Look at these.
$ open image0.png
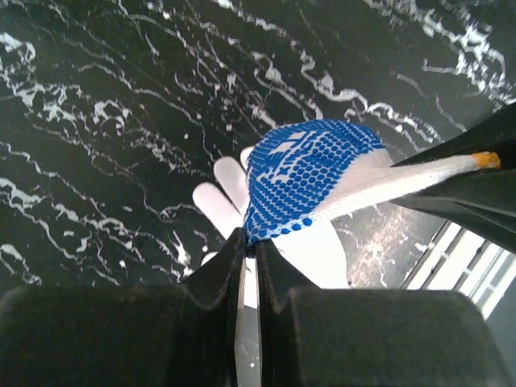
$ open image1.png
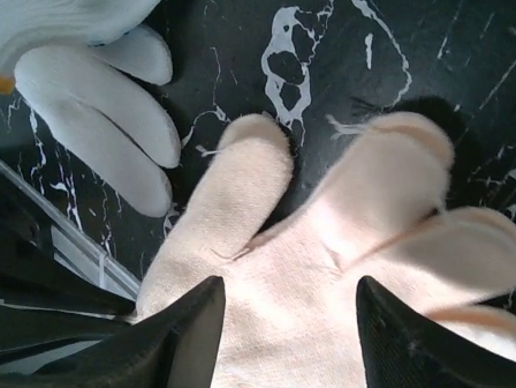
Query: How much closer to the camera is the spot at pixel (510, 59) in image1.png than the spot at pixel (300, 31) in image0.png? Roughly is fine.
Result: 243 millimeters.
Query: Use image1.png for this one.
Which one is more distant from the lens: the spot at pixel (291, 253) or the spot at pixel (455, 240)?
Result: The spot at pixel (291, 253).
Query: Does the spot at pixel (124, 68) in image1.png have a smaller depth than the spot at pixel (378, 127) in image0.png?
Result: Yep.
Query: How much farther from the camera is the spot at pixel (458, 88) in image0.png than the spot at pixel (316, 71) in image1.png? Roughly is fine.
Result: 198 millimeters.
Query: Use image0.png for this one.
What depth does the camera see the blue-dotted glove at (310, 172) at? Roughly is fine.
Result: 146 millimeters.
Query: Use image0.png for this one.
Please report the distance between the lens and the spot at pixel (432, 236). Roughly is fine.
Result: 350 millimeters.
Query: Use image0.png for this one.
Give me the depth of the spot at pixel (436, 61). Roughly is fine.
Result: 367 millimeters.
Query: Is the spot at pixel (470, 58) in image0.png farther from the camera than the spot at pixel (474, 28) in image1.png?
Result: Yep.
